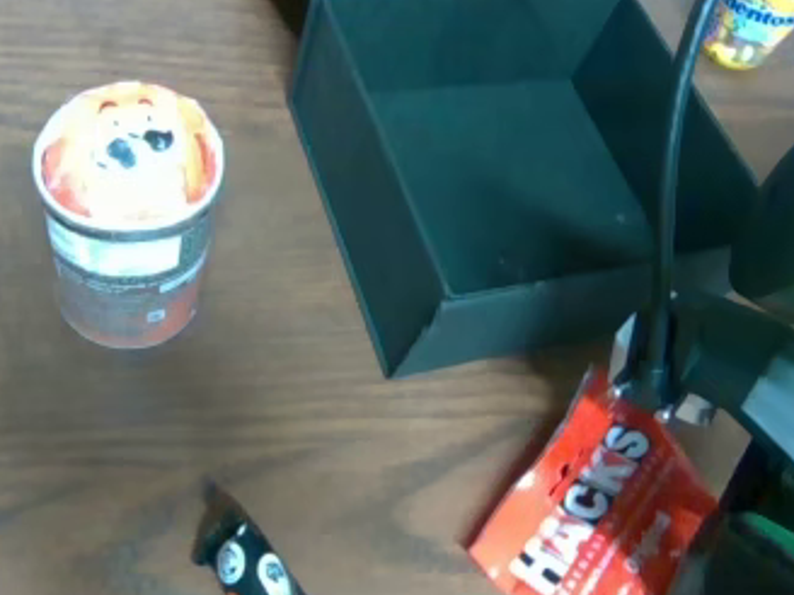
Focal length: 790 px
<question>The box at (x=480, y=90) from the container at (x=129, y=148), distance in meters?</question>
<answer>0.266 m</answer>
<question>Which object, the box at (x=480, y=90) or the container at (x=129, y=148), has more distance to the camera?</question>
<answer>the box</answer>
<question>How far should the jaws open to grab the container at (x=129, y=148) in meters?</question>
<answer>0.061 m</answer>
